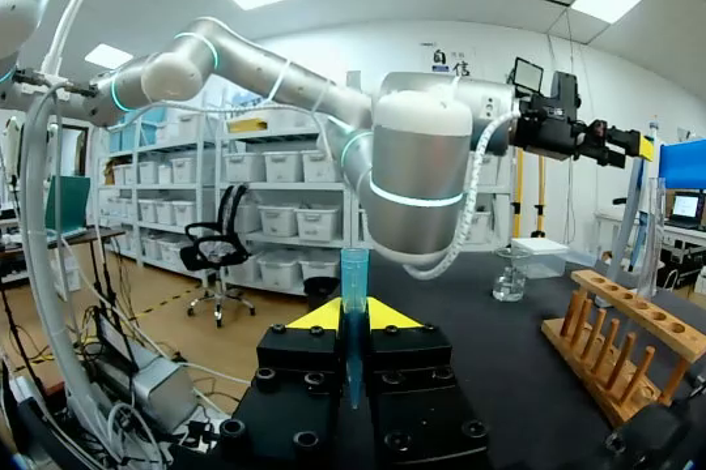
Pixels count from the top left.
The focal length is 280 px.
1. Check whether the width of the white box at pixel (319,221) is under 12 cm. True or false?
false
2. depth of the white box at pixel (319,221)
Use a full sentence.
Seen from the camera, the white box at pixel (319,221) lies at a depth of 193.2 cm.
